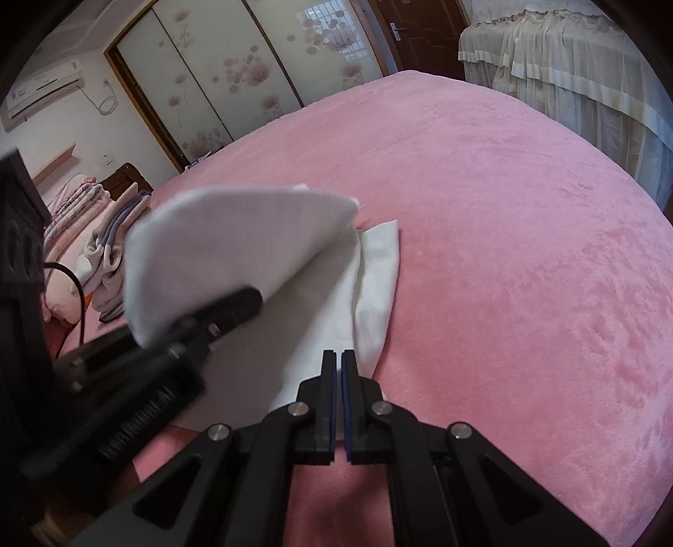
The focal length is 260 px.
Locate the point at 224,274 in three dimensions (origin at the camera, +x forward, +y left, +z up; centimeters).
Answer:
(14.2, 6.8, 1.0)

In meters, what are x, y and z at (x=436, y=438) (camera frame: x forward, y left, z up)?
(0.068, -0.031, -0.047)

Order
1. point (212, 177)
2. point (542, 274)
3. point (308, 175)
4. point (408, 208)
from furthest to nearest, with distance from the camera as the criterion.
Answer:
point (212, 177) → point (308, 175) → point (408, 208) → point (542, 274)

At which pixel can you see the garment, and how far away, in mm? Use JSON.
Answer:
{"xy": [337, 303], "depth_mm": 176}

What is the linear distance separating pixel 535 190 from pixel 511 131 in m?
0.163

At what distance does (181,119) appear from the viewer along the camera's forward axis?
163.2 centimetres

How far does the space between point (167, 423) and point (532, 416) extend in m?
0.162

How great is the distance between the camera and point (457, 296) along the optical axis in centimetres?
15.3

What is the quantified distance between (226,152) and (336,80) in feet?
3.636

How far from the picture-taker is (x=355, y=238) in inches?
8.17

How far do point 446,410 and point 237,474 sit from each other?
0.106m

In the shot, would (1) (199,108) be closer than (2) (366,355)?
No

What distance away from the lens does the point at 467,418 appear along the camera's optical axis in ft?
0.361

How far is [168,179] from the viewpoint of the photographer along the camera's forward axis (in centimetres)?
184.7

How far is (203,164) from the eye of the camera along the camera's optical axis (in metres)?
1.226

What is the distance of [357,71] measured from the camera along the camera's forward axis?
1413mm

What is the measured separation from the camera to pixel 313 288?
7.59 inches

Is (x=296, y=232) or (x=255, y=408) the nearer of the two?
(x=255, y=408)
